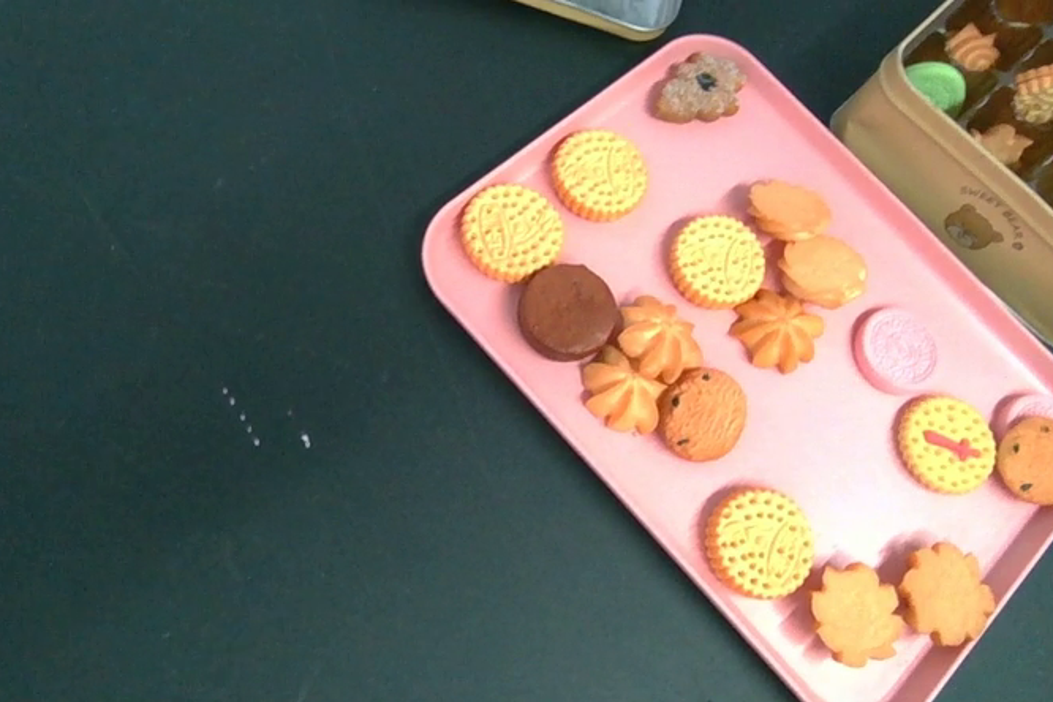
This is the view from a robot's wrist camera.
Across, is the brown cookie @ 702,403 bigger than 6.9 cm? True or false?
False.

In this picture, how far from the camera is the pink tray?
32.4 cm.

